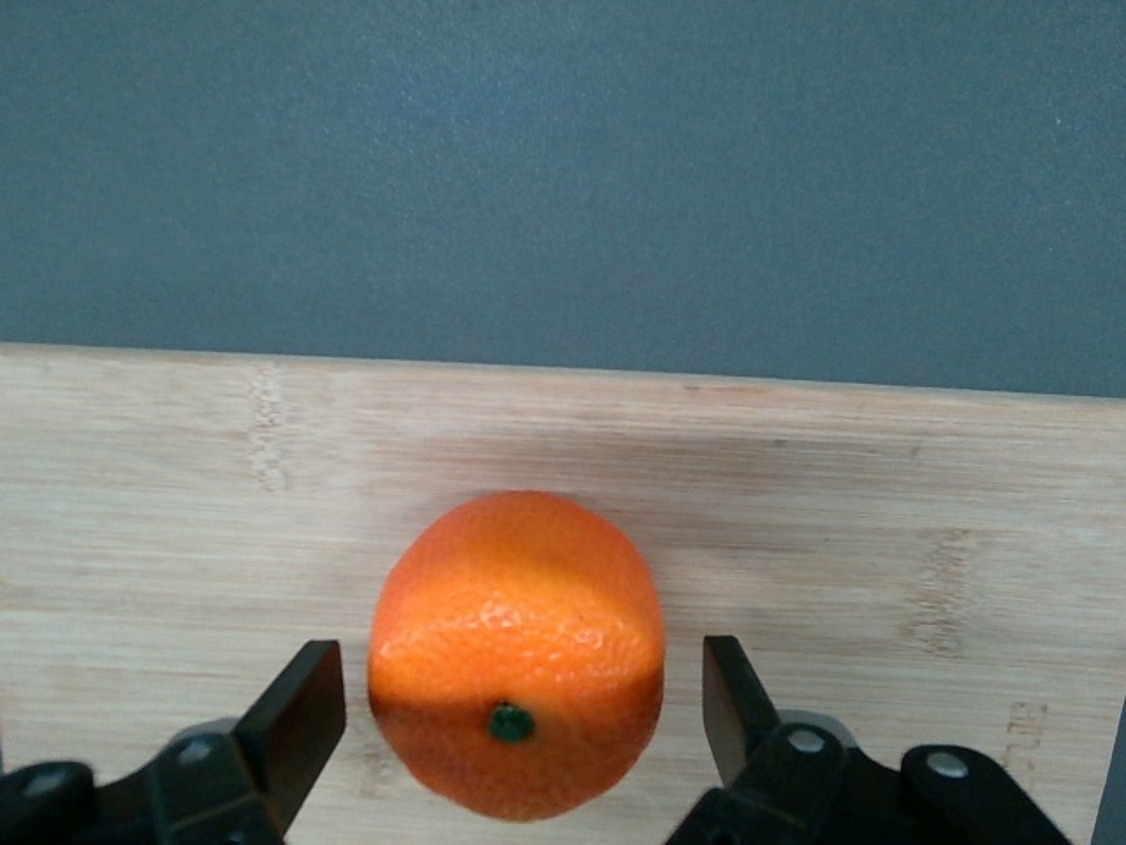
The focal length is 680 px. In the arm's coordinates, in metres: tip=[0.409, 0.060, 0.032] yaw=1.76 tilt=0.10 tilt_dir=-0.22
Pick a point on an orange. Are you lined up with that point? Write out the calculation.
Orange: at (518, 652)
Going straight down, the gripper lands at: (525, 688)
Gap right in the image ≈ 0.003 m
Gap up in the image ≈ 0.026 m
Image right, in the arm's axes = (cos(yaw), sin(yaw)) = (cos(1.76), sin(1.76)) = (-0.188, 0.982)
Image up, in the arm's axes = (-sin(yaw), cos(yaw)) = (-0.982, -0.188)
Move = gap right · image right + gap up · image up = 0.003 · (-0.188, 0.982) + 0.026 · (-0.982, -0.188) = (-0.026, -0.002) m
Goal = tip + move = (0.409, 0.060) + (-0.026, -0.002) = (0.383, 0.058) m
Distance to move = √((-0.026)² + (-0.002)²) = 0.026 m
Lined up (within 0.02 m)? 0.026 ≥ 0.02, so no
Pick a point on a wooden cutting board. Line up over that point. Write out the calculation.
Wooden cutting board: at (908, 553)
Going straight down, the gripper lands at: (525, 688)
Gap right in the image ≈ 0.100 m
Gap up in the image ≈ 0.025 m
Image right, in the arm's axes = (cos(yaw), sin(yaw)) = (cos(1.76), sin(1.76)) = (-0.188, 0.982)
Image up, in the arm's axes = (-sin(yaw), cos(yaw)) = (-0.982, -0.188)
Move = gap right · image right + gap up · image up = 0.100 · (-0.188, 0.982) + 0.025 · (-0.982, -0.188) = (-0.043, 0.094) m
Goal = tip + move = (0.409, 0.060) + (-0.043, 0.094) = (0.366, 0.154) m
Distance to move = √((-0.043)² + 0.094²) = 0.103 m
Lined up already (within 0.02 m)? 0.103 ≥ 0.02, so no
